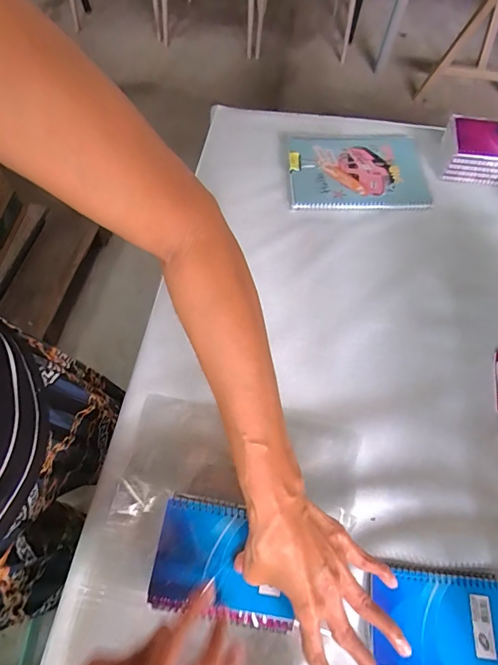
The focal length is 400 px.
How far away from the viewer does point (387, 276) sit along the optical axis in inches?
22.95

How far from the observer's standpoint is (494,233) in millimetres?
626

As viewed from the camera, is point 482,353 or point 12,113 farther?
point 482,353

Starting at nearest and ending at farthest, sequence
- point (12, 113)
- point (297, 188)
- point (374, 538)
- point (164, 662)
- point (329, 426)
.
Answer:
point (12, 113) < point (164, 662) < point (374, 538) < point (329, 426) < point (297, 188)

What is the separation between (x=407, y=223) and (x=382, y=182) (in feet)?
0.27

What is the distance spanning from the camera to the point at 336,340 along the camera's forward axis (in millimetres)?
524

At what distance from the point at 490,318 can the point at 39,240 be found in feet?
5.03

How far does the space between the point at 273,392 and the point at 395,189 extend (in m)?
0.49

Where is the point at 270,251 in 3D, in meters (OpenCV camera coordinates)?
(0.033, -0.122, 0.606)

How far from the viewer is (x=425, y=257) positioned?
0.60 meters

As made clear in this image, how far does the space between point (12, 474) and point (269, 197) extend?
52.5cm

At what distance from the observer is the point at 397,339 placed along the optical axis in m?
0.53

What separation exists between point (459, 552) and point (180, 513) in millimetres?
294

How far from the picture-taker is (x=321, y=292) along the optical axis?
56.3 centimetres

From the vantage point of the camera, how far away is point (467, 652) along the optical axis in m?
0.38

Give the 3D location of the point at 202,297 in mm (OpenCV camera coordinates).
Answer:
(-34, -26, 293)

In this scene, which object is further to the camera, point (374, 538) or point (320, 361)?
point (320, 361)

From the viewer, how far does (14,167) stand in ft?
0.70

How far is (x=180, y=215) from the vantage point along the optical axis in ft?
0.91

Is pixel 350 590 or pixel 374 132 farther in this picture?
pixel 374 132

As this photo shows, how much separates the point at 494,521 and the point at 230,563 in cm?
29.5

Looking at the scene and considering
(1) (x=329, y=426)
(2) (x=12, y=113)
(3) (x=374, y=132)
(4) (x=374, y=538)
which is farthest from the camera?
(3) (x=374, y=132)

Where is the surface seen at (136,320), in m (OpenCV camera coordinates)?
(-0.445, -0.046, 1.599)
